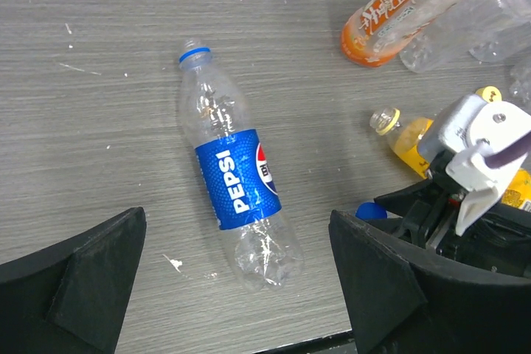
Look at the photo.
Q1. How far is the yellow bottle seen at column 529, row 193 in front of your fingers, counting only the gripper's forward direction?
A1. 11.2cm

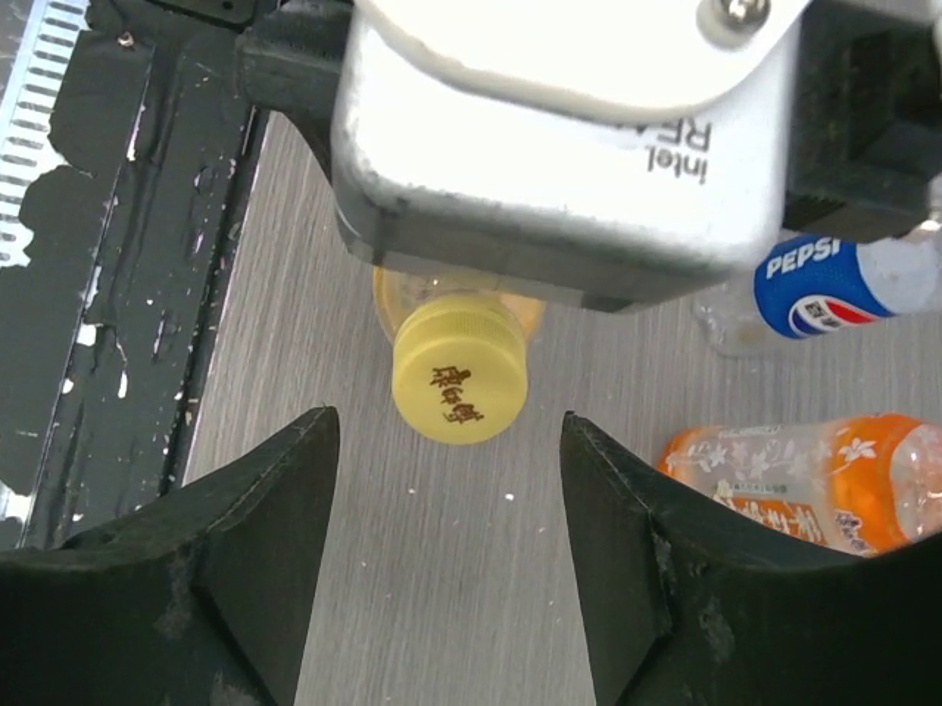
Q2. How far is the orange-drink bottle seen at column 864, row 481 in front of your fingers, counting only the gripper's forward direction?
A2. 4.7cm

